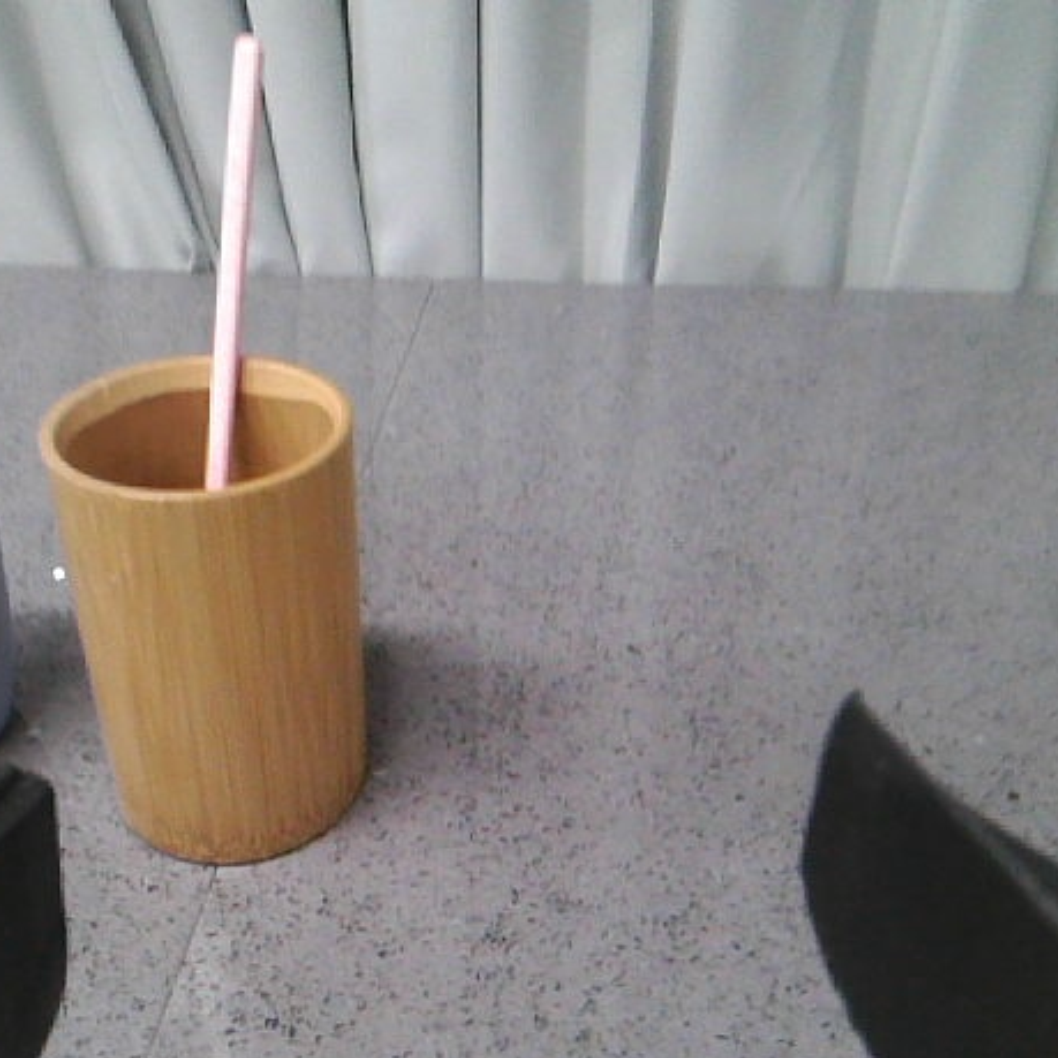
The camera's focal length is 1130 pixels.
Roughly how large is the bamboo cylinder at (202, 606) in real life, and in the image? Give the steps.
Real span ~ 14.7 cm
Edge pixels: (192, 357), (214, 859)
Span in the image = sqrt((214 - 192)**2 + (859 - 357)**2) = 502 px
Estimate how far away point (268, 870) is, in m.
0.336
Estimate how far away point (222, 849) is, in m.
0.333
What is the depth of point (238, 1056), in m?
0.289
